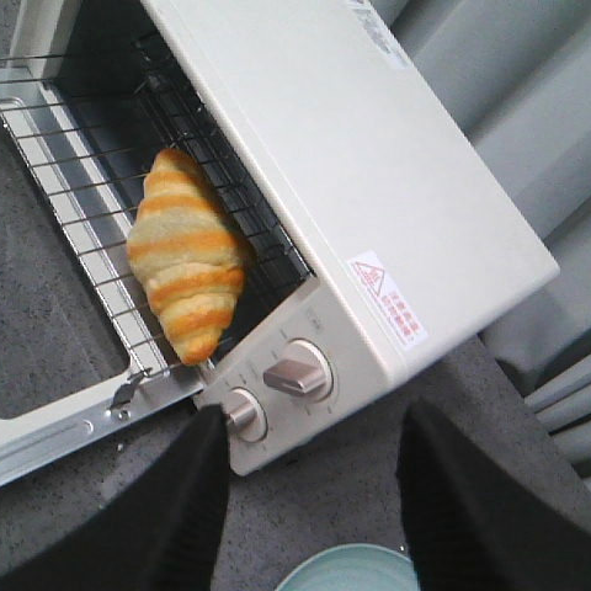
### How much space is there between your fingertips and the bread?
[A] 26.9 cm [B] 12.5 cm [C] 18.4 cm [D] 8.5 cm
A

